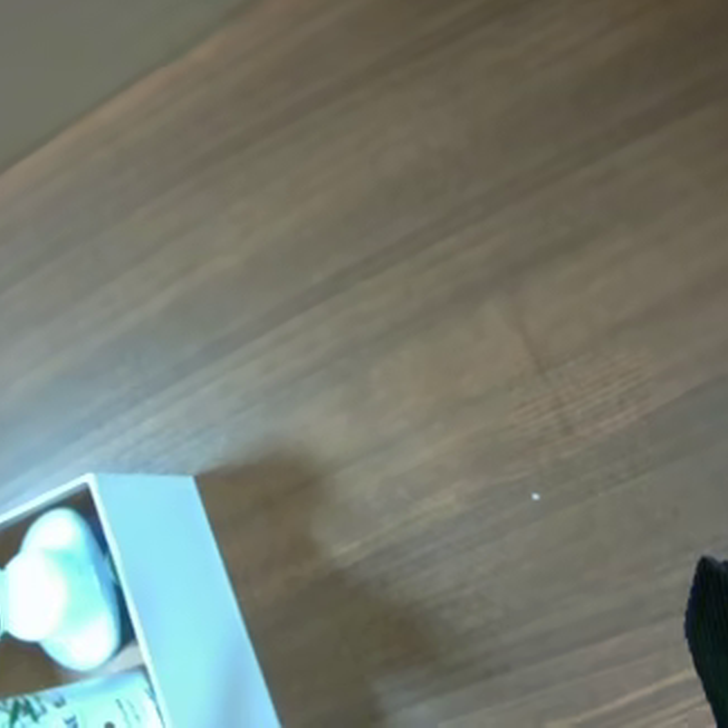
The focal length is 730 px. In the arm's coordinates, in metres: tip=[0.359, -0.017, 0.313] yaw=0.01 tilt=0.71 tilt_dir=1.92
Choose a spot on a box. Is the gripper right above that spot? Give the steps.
Box: pixel (190, 648)
Going straight down, the gripper lands at: (525, 520)
Error right in the picture ≈ -0.166 m
Error up in the picture ≈ -0.064 m
Picture right, in the arm's axes = (cos(yaw), sin(yaw)) = (cos(0.01), sin(0.01)) = (1.000, 0.010)
Picture up, in the arm's axes = (-sin(yaw), cos(yaw)) = (-0.010, 1.000)
Move = error right × picture right + error up × picture up = -0.166 × (1.000, 0.010) + (-0.064) × (-0.010, 1.000) = (-0.165, -0.066) m
New position = tip + move = (0.359, -0.017) + (-0.165, -0.066) = (0.194, -0.083) m
Distance to move = √((-0.165)² + (-0.066)²) = 0.178 m
Lined up (within 0.02 m)? 0.178 ≥ 0.02, so no
